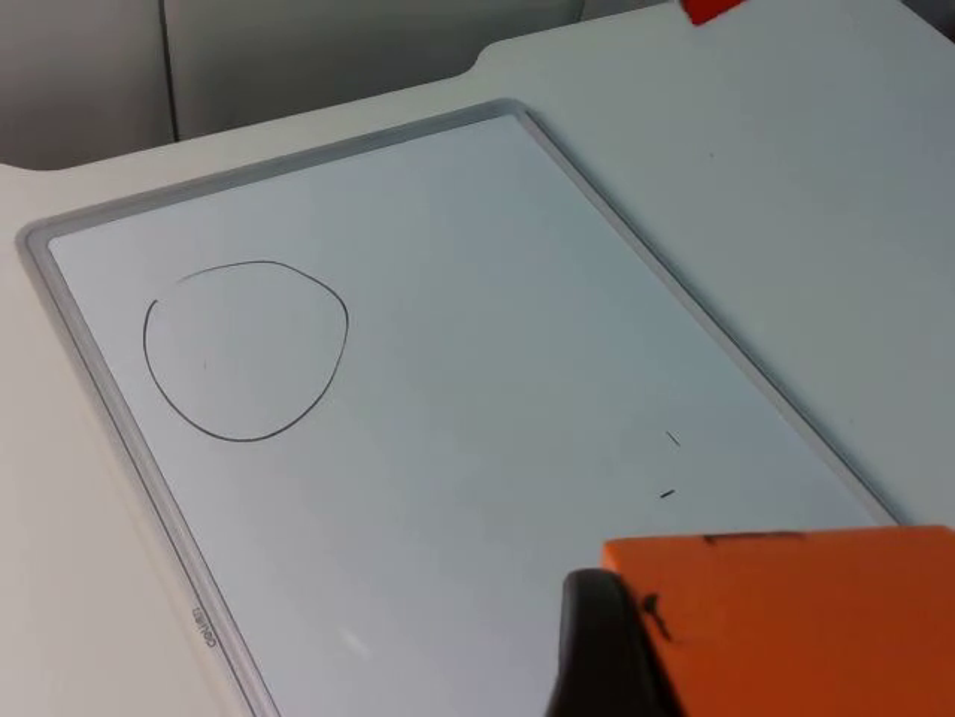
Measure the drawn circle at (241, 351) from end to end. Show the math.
Real size ≈ 11.8 cm
Endpoints: (143, 351), (343, 351)
Size in pixels = 343 - 143 = 200 px
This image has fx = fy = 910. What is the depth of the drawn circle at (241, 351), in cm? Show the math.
Depth = focal length * real size / size in pixels = 910 * 11.8 / 200 = 53.7 cm
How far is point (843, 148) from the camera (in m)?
0.80
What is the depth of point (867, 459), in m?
0.60
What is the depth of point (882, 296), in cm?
69.1
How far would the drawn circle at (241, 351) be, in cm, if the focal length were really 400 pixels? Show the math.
Depth = focal length * real size / size in pixels = 400 * 11.8 / 200 = 23.6 cm
